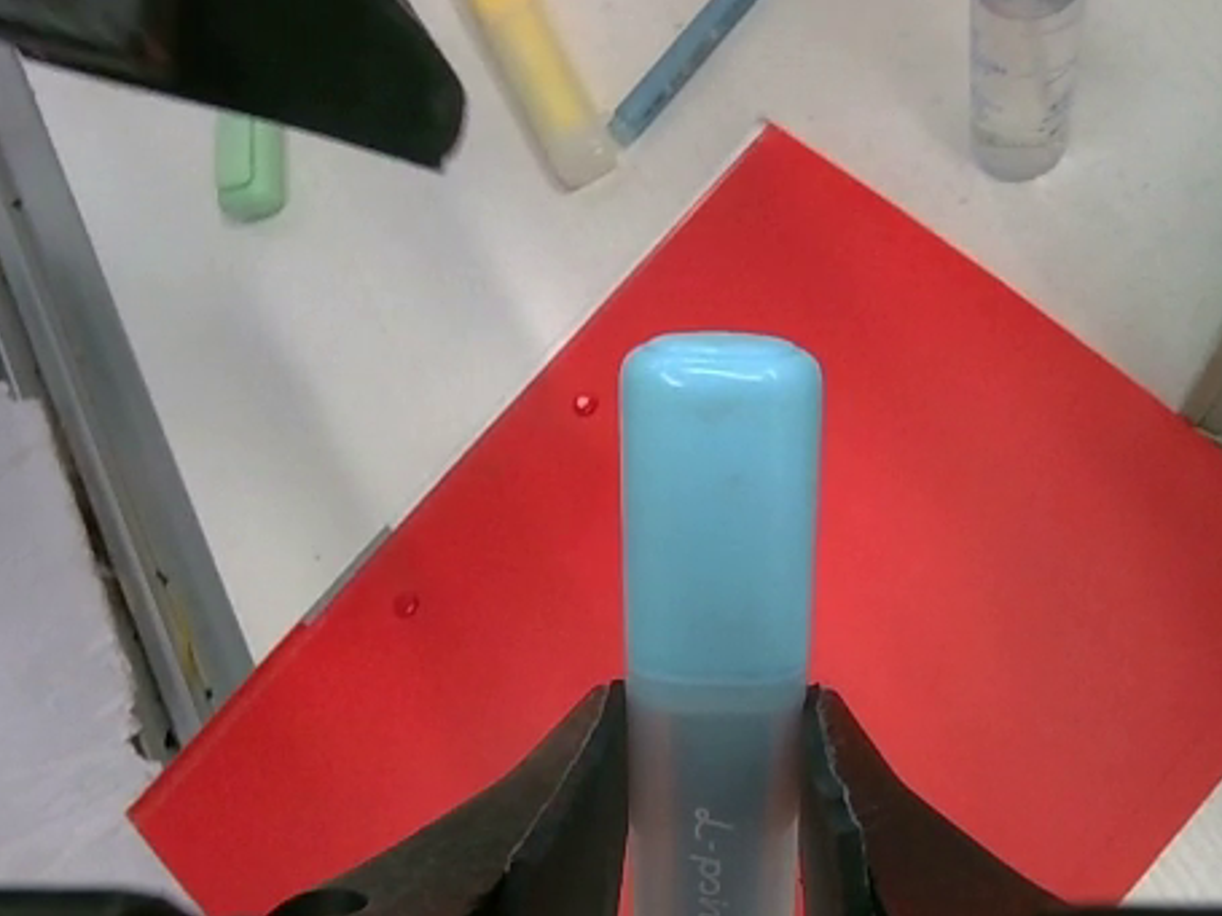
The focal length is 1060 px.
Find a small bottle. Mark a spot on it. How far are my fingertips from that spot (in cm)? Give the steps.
Where the fingertips would meet: pixel (719, 710), depth ≈ 14.9 cm
Small bottle: pixel (1027, 41), depth ≈ 28.9 cm
Forward = object depth - fingertip depth = 28.9 - 14.9 = 14.0 cm
Right of the fingertips ≈ 7.9 cm
Down from the fingertips ≈ -16.9 cm
Distance = sqrt(forward^2 + right^2 + down^2) = sqrt(14.0^2 + 7.9^2 + (-16.9)^2) = 23.3 cm
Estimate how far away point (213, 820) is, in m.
0.34
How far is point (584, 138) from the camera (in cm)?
37.5
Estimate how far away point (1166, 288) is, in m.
0.33
